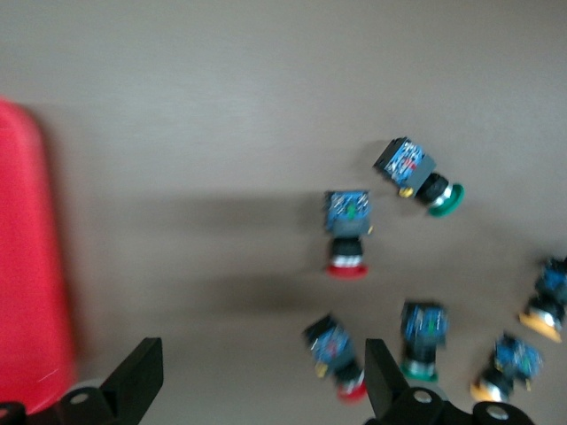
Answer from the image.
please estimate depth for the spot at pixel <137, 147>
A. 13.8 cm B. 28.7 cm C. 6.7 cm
B. 28.7 cm
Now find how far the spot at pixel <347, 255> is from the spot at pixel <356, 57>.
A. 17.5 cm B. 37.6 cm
A. 17.5 cm
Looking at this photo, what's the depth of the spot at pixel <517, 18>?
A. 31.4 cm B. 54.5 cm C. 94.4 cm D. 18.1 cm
A. 31.4 cm
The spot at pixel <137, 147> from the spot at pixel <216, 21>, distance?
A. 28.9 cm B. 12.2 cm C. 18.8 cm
B. 12.2 cm
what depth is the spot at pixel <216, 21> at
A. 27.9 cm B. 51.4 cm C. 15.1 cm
A. 27.9 cm
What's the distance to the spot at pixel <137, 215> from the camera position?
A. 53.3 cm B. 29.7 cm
B. 29.7 cm
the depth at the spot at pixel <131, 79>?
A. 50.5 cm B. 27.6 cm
B. 27.6 cm
